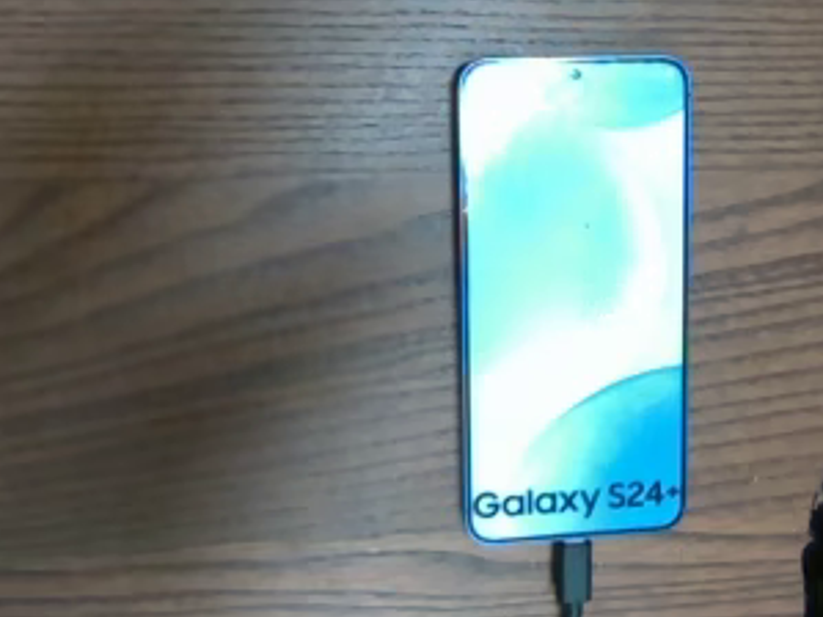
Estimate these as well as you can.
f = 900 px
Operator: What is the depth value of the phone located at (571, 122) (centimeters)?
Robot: 28 cm
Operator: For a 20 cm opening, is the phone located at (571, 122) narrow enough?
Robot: Yes
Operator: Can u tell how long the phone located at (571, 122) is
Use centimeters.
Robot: 16 cm
